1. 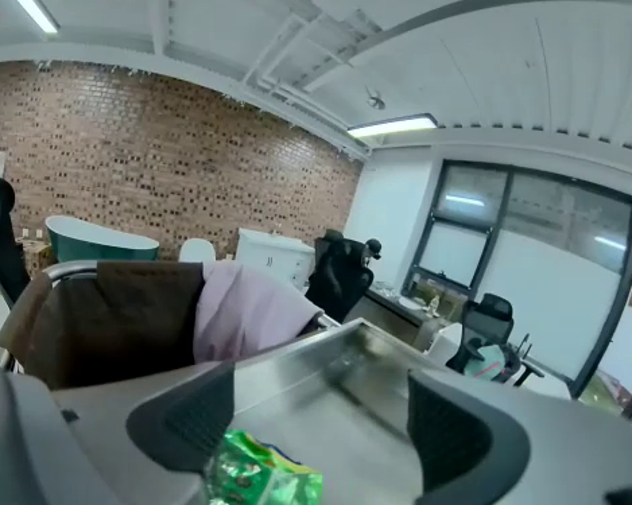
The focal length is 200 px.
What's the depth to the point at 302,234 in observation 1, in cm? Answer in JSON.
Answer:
{"value_cm": 347}
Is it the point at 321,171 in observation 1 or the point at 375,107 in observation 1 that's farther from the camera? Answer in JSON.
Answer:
{"value": "point at 321,171 in observation 1"}
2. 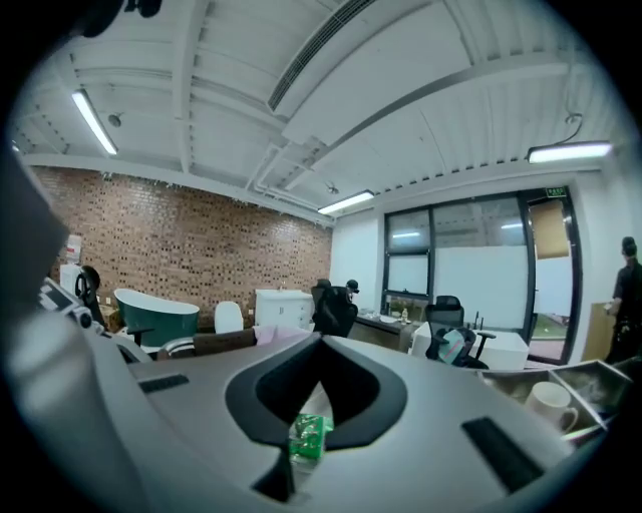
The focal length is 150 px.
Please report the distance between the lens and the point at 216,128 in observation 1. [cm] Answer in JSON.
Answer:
{"value_cm": 234}
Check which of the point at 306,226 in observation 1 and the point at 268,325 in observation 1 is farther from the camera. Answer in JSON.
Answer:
{"value": "point at 306,226 in observation 1"}
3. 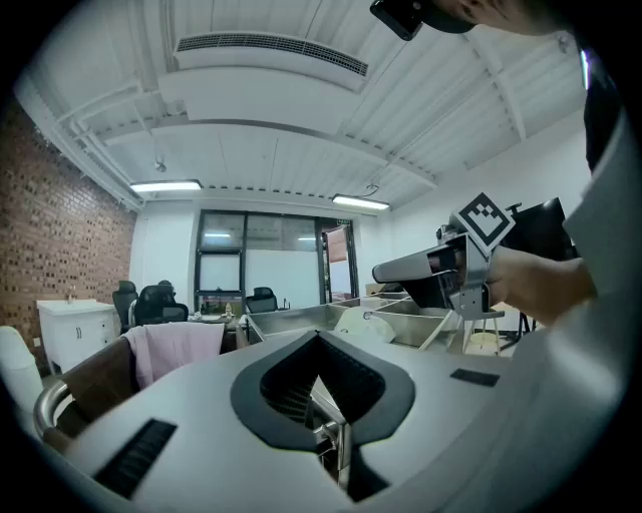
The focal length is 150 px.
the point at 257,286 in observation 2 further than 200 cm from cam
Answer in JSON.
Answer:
{"value": true}
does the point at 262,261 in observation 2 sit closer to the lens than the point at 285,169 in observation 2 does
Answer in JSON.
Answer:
{"value": false}
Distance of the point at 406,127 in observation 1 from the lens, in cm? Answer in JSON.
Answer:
{"value_cm": 193}
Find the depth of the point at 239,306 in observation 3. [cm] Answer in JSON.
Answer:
{"value_cm": 267}
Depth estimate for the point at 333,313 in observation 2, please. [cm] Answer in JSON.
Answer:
{"value_cm": 155}
